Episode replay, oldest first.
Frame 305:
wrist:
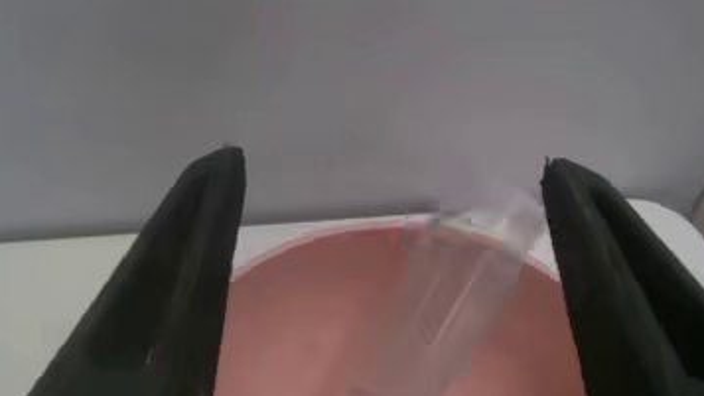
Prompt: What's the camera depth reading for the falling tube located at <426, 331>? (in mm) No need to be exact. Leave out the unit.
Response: 228

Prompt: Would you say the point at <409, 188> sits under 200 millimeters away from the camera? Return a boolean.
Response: False

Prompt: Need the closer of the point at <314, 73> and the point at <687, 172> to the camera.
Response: point at <314, 73>

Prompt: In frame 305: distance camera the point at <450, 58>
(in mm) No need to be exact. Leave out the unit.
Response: 237

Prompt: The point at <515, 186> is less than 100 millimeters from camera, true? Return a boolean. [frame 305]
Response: False

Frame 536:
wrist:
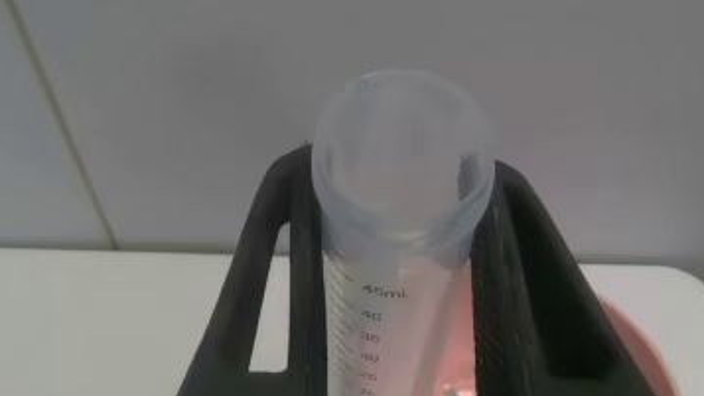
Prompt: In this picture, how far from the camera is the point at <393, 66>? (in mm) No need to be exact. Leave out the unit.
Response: 311

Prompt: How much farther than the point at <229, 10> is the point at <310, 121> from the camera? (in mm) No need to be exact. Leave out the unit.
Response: 47

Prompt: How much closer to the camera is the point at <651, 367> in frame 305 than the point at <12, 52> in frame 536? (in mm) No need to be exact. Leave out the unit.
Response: 228

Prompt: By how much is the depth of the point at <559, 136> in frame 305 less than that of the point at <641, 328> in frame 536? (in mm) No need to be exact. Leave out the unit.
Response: 106

